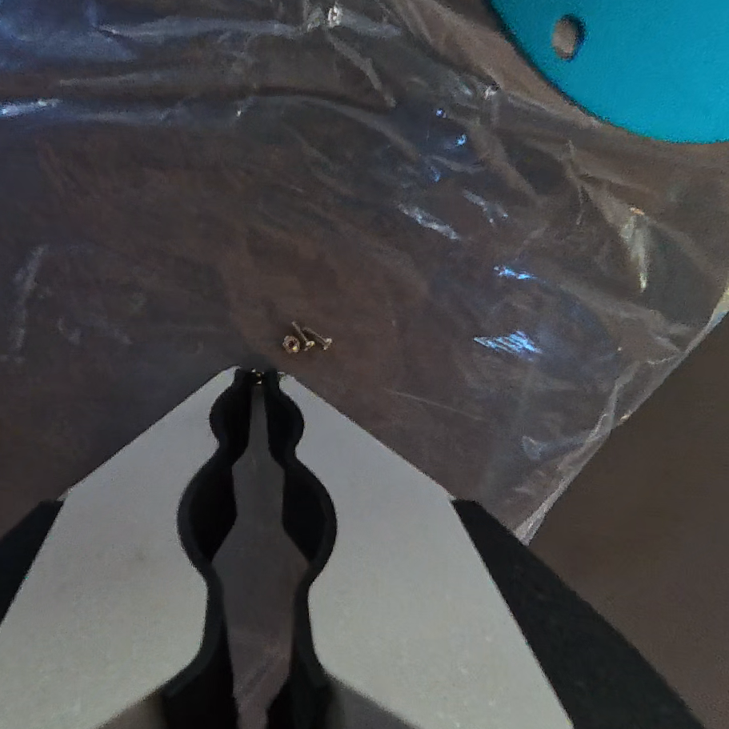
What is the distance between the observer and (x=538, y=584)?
83mm

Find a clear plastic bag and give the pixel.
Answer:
[130,176]

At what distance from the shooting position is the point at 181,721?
6.3 cm

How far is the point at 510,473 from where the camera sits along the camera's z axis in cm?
17.2

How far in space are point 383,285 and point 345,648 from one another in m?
0.102

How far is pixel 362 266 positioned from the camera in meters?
0.158

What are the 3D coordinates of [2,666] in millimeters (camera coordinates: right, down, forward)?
(-40, 33, 62)

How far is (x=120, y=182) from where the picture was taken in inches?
5.56

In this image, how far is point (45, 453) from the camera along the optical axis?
5.49 inches

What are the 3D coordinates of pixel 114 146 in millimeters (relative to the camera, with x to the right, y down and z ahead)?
(-56, -46, 141)

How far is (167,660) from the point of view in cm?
6.5

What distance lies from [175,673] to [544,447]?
122 millimetres

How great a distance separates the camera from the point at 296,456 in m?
0.104
